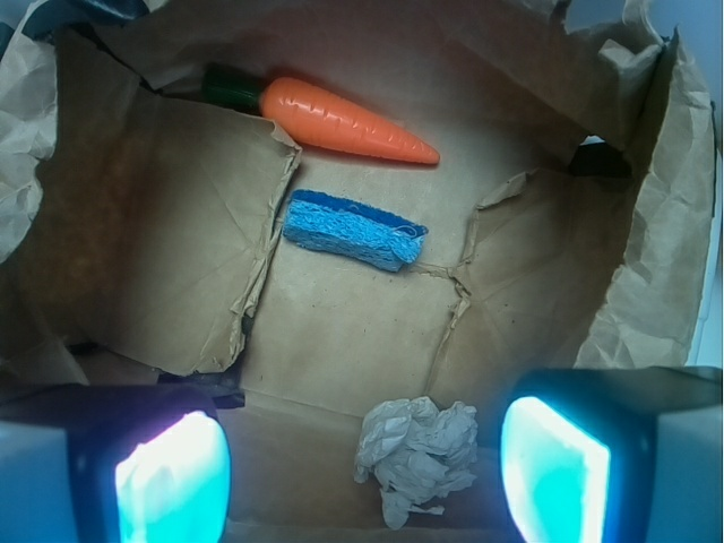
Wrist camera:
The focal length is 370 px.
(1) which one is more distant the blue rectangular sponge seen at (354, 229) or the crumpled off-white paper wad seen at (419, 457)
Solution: blue rectangular sponge
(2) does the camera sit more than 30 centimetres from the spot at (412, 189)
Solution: no
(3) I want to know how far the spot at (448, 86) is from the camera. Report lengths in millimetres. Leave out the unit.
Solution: 181
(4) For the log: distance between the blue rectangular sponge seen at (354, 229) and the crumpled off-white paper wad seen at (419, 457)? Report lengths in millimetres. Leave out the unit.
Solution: 102
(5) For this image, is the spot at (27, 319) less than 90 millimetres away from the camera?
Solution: no
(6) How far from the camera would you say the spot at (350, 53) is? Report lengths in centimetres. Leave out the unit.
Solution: 17.9
